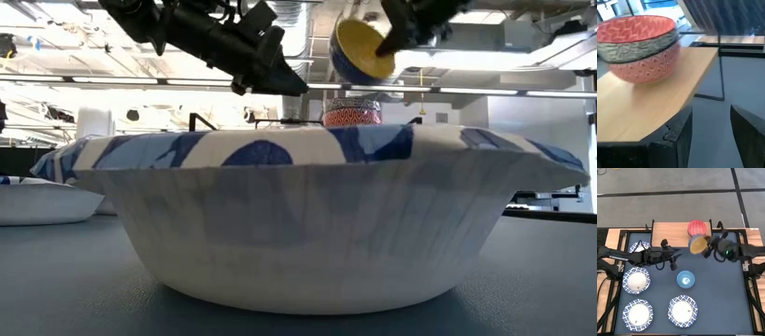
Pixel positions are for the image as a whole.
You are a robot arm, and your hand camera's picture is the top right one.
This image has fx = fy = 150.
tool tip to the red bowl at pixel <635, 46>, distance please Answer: 12.4 cm
